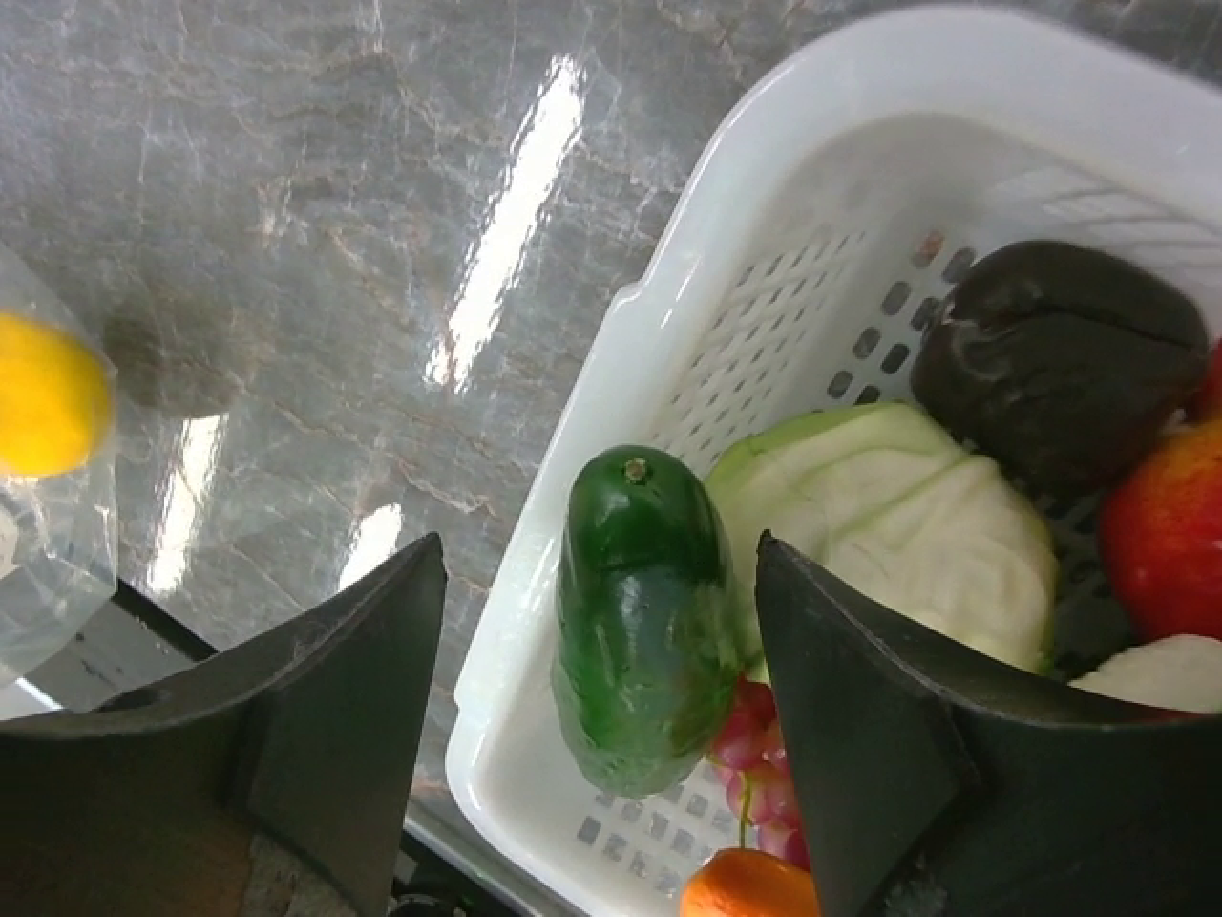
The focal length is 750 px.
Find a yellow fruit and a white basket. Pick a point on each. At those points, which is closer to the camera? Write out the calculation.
Yellow fruit: pixel (58, 409), depth ≈ 31.5 cm
White basket: pixel (927, 138), depth ≈ 11.4 cm
Depths: 11.4 < 31.5
Closer: white basket
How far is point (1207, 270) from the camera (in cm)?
14.2
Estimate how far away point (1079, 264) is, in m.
0.162
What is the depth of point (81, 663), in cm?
45.9
